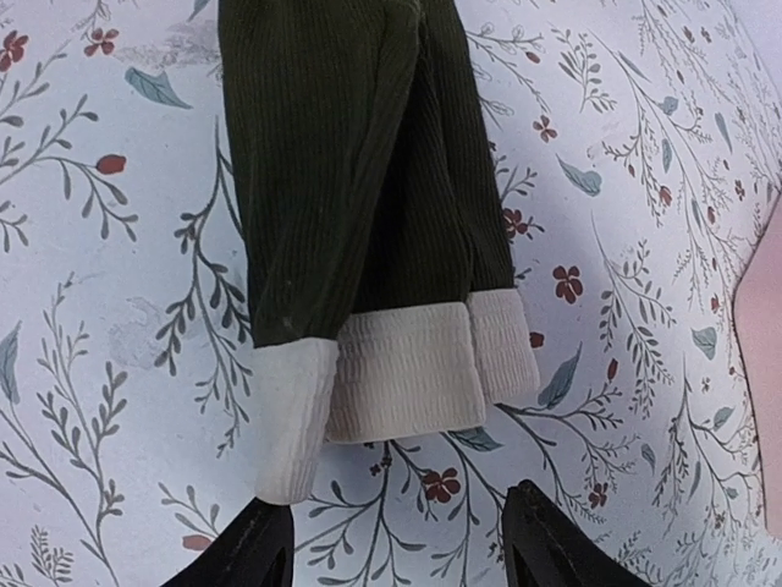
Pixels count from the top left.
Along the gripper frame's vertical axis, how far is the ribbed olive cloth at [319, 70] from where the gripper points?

10.0 centimeters up

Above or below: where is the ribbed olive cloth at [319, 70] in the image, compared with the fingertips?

above

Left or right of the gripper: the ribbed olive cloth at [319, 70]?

left

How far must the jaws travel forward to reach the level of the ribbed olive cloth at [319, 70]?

7.0 centimeters

